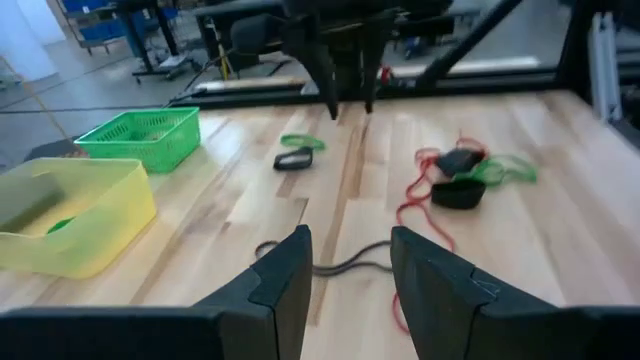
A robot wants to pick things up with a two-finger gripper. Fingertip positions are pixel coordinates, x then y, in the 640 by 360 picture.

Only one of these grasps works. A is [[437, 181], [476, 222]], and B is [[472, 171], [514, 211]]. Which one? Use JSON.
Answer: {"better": "A", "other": "misses"}

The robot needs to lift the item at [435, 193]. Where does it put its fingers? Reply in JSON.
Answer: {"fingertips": [[425, 200], [489, 194]]}

